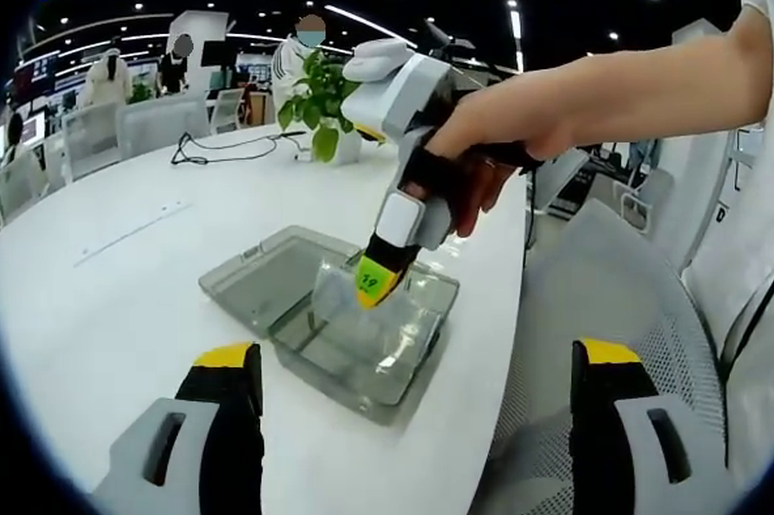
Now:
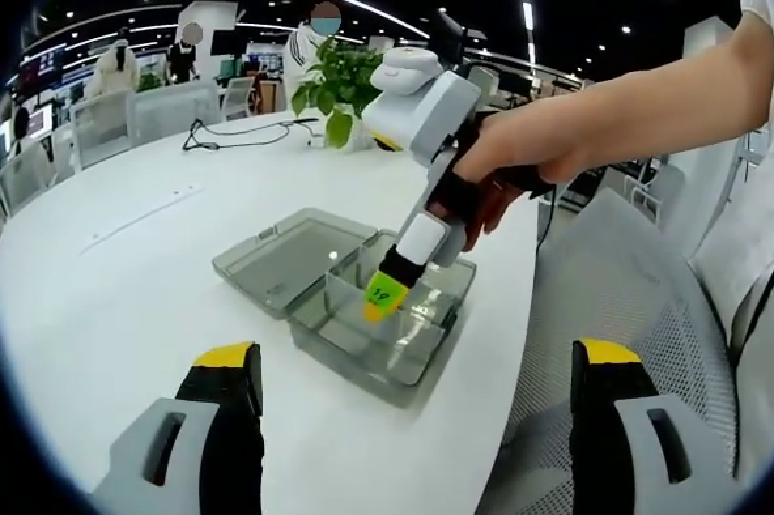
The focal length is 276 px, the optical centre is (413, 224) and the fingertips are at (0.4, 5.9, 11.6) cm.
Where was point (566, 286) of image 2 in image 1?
[554, 298]
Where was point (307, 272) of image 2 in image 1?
[292, 291]
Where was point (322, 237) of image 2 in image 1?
[306, 255]
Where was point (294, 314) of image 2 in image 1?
[277, 335]
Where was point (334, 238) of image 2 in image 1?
[318, 256]
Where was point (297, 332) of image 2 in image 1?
[281, 352]
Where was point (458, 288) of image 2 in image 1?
[441, 305]
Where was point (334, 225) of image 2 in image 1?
[318, 243]
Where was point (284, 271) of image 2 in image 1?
[269, 290]
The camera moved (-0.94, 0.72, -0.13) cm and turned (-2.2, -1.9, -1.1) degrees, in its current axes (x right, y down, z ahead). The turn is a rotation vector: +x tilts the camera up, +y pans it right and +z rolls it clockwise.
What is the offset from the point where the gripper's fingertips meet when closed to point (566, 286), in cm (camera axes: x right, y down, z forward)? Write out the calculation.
Match in image 1: (554, 298)
Lens distortion: too large to triangulate
Estimated depth ≈ 29.4 cm
Right of the camera ≈ 18.8 cm
Down from the camera ≈ 7.6 cm
Offset = (right, down, depth) - fingertips = (18.8, 7.6, 29.4) - (0.4, 5.9, 11.6) = (18.4, 1.7, 17.8) cm
Between the fingers? no
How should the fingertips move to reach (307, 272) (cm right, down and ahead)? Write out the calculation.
Match in image 1: (292, 291)
Lens distortion: small
With the camera's turn undone = (292, 291) rotated by (2.2, 1.9, 1.1) degrees = (303, 277)
Shift in y = 277 - 272 = 5 px, too small to triangulate
Estimated depth ≈ 25.9 cm
Right of the camera ≈ -10.6 cm
Down from the camera ≈ 4.8 cm
Offset = (right, down, depth) - fingertips = (-10.6, 4.8, 25.9) - (0.4, 5.9, 11.6) = (-11.0, -1.1, 14.3) cm
Between the fingers? no
